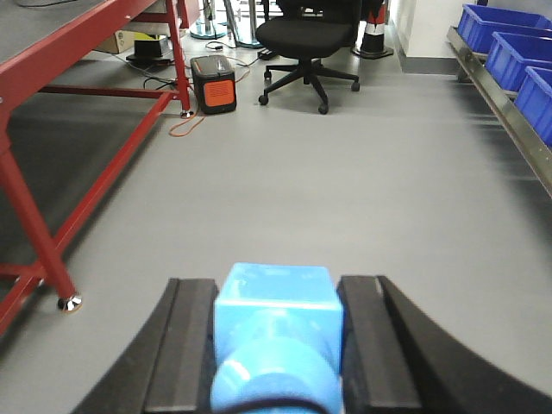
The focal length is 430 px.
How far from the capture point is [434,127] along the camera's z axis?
2329 mm

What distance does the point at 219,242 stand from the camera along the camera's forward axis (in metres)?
1.67

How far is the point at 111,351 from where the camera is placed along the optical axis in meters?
1.32

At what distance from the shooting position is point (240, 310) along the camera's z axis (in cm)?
9.9

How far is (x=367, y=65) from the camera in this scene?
2.99m

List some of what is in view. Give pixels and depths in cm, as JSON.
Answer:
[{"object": "bins", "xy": [509, 52], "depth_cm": 186.1}, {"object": "light blue block", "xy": [274, 302], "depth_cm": 10.0}]

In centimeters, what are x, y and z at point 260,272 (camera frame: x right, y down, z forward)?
(-0.4, 2.1, 11.1)

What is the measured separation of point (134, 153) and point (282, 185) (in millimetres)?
790

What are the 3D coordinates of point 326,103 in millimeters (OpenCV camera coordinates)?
(299, -514, 2432)

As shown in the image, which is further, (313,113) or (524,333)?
(313,113)

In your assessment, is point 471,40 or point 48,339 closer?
point 48,339

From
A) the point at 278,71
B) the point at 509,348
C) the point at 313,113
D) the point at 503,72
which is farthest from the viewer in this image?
the point at 278,71

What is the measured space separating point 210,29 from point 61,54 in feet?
8.02

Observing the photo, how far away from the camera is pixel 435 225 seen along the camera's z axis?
173.0cm

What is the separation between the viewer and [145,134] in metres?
2.08

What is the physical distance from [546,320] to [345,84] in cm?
182.9

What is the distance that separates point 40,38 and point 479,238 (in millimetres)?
1647

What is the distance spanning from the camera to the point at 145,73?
2.90 meters
